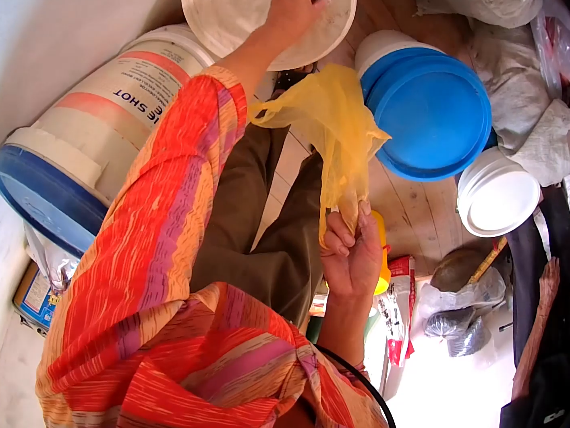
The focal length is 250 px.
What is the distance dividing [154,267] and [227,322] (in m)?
0.094

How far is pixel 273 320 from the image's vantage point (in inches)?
8.70

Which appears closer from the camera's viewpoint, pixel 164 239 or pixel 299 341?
pixel 164 239

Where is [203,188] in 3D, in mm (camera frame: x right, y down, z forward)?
(-71, -22, 206)

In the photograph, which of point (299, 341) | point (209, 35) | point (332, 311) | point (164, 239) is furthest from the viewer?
point (209, 35)

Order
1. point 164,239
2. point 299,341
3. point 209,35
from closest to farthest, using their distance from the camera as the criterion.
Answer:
point 164,239 < point 299,341 < point 209,35

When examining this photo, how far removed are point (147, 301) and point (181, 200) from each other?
8.3cm

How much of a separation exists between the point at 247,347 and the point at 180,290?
0.244 ft

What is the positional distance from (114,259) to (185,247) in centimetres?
5.6

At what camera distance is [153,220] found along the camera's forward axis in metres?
0.154

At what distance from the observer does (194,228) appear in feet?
0.601

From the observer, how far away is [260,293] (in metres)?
0.479

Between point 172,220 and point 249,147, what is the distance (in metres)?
0.479

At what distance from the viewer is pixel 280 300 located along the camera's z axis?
0.492m

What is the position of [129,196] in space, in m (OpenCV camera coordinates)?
(-0.117, -0.013, 0.161)

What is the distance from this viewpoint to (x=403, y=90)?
38.9cm

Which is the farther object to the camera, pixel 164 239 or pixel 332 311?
pixel 332 311

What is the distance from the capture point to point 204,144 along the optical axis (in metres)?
0.220

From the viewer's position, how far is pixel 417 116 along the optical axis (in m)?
0.433

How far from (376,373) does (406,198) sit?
4.322 feet

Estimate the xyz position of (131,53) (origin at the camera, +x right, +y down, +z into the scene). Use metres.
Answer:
(-0.263, -0.291, 0.310)

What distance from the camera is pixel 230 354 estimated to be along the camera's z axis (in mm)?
167
